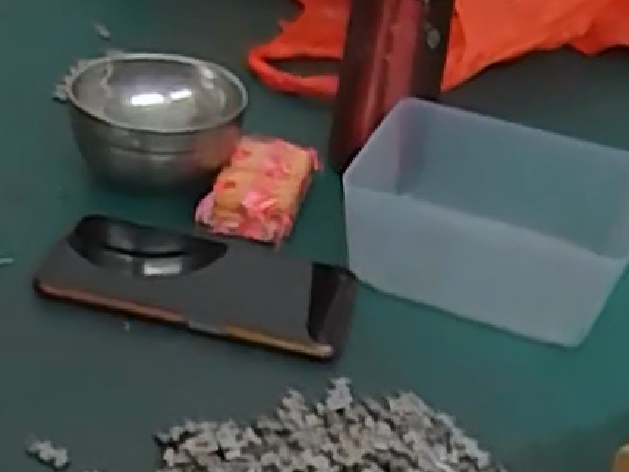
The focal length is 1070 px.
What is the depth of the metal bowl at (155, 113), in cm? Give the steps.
Endpoints: (65, 100), (248, 100)
Actual span ~ 11.4 cm
Span in the image = 248 - 65 = 183 px
Depth = focal length * actual span / span in the image = 1070 * 11.4 / 183 = 66.7 cm
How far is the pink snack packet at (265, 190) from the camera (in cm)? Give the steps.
Endpoints: (276, 137), (235, 237)
Actual span ~ 6.6 cm
Span in the image = sqrt((276 - 235)**2 + (237 - 137)**2) = 108 px
Depth = focal length * actual span / span in the image = 1070 * 6.6 / 108 = 65.4 cm
